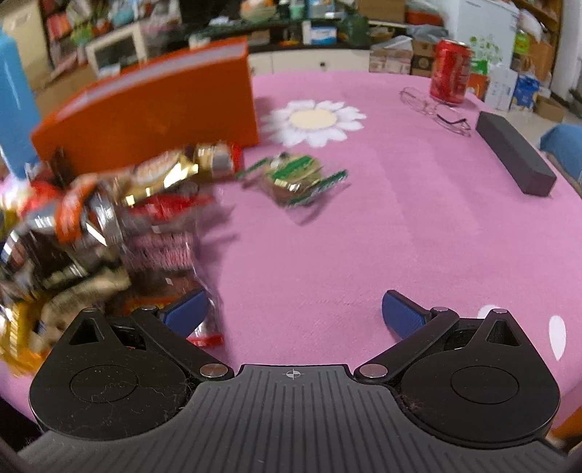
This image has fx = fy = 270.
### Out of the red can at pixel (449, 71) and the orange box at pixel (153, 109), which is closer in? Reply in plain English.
Of the red can at pixel (449, 71) and the orange box at pixel (153, 109), the camera is closer to the orange box.

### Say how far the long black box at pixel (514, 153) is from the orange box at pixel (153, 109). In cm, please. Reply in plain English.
The actual distance between the long black box at pixel (514, 153) and the orange box at pixel (153, 109) is close to 39.6 centimeters.

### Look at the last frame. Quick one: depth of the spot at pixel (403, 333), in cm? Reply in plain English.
The camera is separated from the spot at pixel (403, 333) by 10.9 centimeters.

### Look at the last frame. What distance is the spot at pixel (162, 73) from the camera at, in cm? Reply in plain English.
Along the camera's viewing axis, the spot at pixel (162, 73) is 32.5 centimeters out.

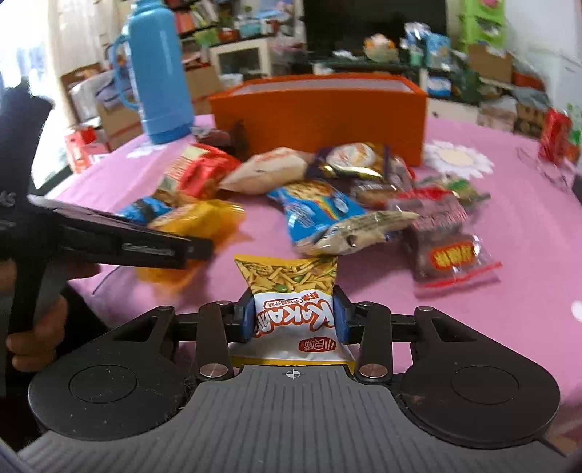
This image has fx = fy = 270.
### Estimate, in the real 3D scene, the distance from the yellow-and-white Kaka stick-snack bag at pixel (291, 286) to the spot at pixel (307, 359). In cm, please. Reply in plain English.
The actual distance between the yellow-and-white Kaka stick-snack bag at pixel (291, 286) and the spot at pixel (307, 359) is close to 3.6 centimeters.

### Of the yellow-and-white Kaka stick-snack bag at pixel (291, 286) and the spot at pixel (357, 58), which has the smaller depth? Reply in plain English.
Between the yellow-and-white Kaka stick-snack bag at pixel (291, 286) and the spot at pixel (357, 58), the one closer to the camera is the yellow-and-white Kaka stick-snack bag at pixel (291, 286).

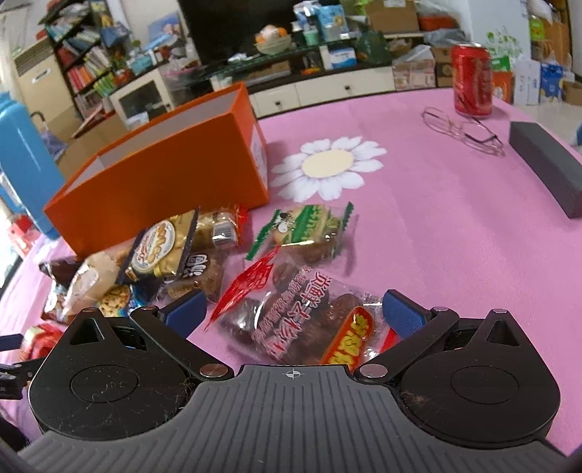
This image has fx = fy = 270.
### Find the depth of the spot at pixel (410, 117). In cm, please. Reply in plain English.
The camera sees the spot at pixel (410, 117) at a depth of 35.4 centimeters.

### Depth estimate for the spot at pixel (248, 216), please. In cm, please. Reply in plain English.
The distance between the lens and the spot at pixel (248, 216) is 26.7 centimeters.

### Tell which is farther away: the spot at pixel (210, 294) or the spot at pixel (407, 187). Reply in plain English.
For the spot at pixel (210, 294) versus the spot at pixel (407, 187), the deeper object is the spot at pixel (407, 187).

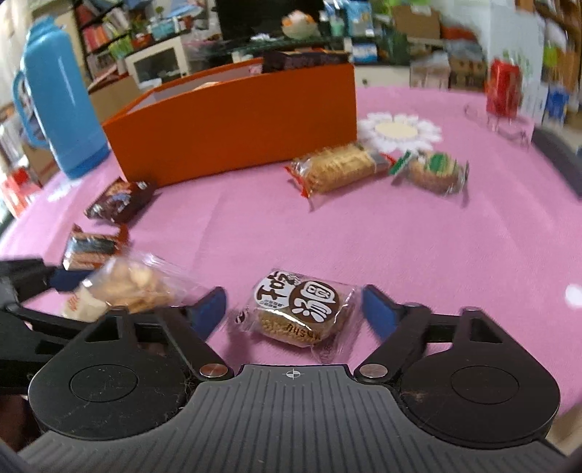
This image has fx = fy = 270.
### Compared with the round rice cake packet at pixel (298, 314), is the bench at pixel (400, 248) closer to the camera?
No

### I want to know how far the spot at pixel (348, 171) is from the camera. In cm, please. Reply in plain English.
The spot at pixel (348, 171) appears at a camera distance of 23.7 centimeters.

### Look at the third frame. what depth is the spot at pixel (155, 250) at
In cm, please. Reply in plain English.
The spot at pixel (155, 250) appears at a camera distance of 19.8 centimeters.

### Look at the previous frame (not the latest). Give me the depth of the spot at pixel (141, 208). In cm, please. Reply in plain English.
The distance from the camera to the spot at pixel (141, 208) is 25.2 centimeters.

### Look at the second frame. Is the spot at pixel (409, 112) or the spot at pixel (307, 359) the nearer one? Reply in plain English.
In the depth comparison of the spot at pixel (409, 112) and the spot at pixel (307, 359), the closer one is the spot at pixel (307, 359).

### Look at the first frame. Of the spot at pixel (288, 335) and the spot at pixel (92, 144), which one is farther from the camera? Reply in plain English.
Checking the spot at pixel (92, 144) against the spot at pixel (288, 335), the farther from the camera turns out to be the spot at pixel (92, 144).

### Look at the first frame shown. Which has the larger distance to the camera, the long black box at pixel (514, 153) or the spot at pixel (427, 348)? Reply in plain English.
Depth comparison of the long black box at pixel (514, 153) and the spot at pixel (427, 348): the farther is the long black box at pixel (514, 153).

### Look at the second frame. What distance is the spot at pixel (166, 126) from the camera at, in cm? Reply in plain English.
Seen from the camera, the spot at pixel (166, 126) lies at a depth of 51.9 centimeters.

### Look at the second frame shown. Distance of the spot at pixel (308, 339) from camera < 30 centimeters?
Yes

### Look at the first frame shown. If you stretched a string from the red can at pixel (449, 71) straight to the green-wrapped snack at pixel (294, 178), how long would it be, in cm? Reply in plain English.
Going straight from the red can at pixel (449, 71) to the green-wrapped snack at pixel (294, 178) covers 34.4 centimeters.

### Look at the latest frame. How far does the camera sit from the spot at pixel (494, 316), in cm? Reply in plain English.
Relative to the camera, the spot at pixel (494, 316) sits at a depth of 13.3 centimeters.

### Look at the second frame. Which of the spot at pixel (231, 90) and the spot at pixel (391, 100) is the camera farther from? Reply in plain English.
Between the spot at pixel (231, 90) and the spot at pixel (391, 100), the one lying at greater depth is the spot at pixel (231, 90).

